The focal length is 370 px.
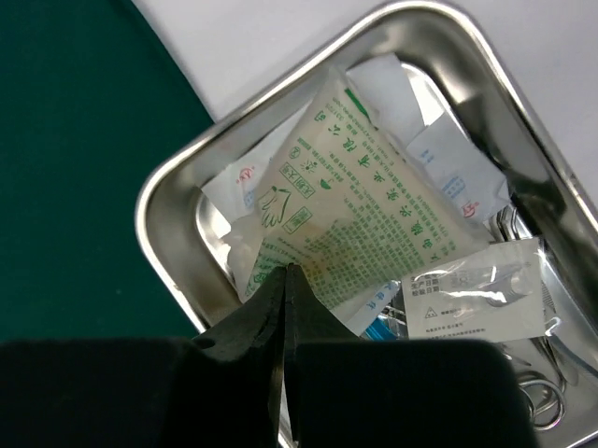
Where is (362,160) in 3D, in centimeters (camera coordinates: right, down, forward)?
(2.3, -2.5, 14.1)

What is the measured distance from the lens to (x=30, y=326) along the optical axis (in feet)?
0.710

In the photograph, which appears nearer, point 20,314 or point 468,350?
point 468,350

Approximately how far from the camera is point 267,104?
0.496 ft

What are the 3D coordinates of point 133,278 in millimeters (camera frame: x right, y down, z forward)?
(-94, 29, 206)

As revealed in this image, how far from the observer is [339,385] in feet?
0.103

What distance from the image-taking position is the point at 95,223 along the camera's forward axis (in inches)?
8.07

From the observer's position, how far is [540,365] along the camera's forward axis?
0.191 metres

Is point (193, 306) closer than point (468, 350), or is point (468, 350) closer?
point (468, 350)

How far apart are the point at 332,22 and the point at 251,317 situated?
0.513ft

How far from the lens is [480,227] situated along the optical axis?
0.559 ft

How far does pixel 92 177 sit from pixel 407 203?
0.553ft

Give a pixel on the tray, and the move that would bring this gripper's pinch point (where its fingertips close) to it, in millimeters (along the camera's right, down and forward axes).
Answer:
(149,218), offset (-59, -23, 7)

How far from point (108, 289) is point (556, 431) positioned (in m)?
0.257

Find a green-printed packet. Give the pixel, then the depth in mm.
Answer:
[360, 200], 144 mm

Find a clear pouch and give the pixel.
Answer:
(477, 289)

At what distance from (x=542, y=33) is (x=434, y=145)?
0.077 metres

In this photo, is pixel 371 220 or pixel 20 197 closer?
pixel 371 220

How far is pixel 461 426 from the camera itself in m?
0.029

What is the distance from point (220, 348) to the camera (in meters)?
0.071
